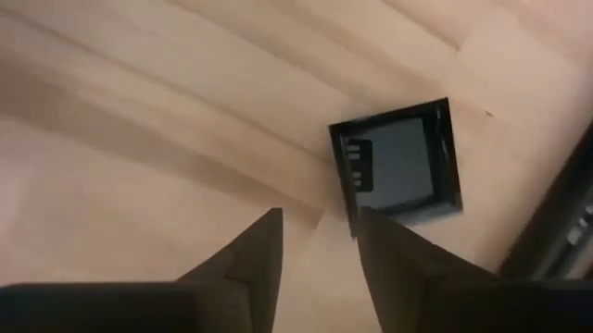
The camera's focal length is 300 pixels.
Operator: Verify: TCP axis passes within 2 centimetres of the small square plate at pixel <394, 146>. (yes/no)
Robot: no
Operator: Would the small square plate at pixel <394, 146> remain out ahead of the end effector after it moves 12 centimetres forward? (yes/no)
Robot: no
